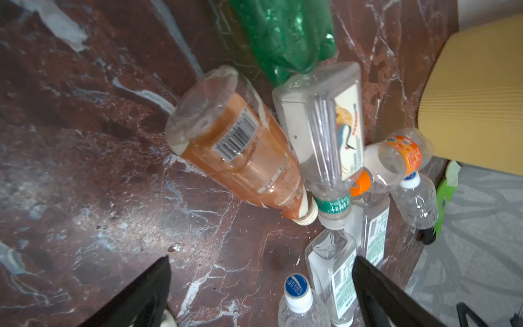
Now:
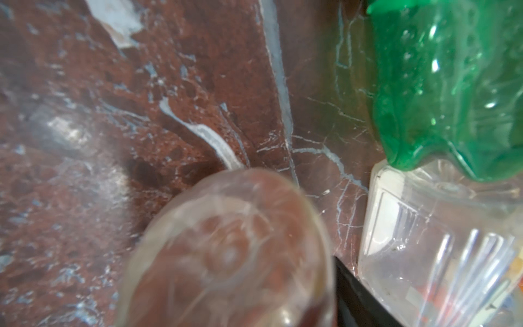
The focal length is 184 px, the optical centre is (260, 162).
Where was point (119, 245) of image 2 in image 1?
[114, 185]
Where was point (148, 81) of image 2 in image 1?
[101, 68]
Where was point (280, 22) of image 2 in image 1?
[173, 15]
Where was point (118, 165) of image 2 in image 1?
[98, 127]
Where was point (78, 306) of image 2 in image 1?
[98, 236]
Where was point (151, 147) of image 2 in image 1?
[115, 111]
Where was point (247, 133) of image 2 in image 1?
[177, 90]
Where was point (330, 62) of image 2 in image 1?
[216, 32]
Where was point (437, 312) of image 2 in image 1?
[322, 161]
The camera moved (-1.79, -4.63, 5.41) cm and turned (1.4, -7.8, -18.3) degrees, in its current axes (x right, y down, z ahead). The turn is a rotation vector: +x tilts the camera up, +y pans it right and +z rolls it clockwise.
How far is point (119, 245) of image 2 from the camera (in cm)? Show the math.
Same point in image 1: (114, 185)
Lens distortion: small
With the camera's turn undone = (114, 185) rotated by (-1.4, 7.8, 18.3) degrees = (150, 148)
Disparity in y = 148 - 245 = -97 px
Pixels from centre = 148 - 162 = -14 px
Depth = (focal length · move down - pixels from centre · move ahead) / disparity = (184 · (-4.63) - (-14) · 5.41) / (-97) = (-851.92 - (-75.74)) / (-97) = -776.18 / (-97) = 8.0 cm
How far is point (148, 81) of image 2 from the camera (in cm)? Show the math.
Same point in image 1: (101, 68)
Lens distortion: small, but non-square pixels can throw off triangulation
Estimated depth ≈ 6.6 cm
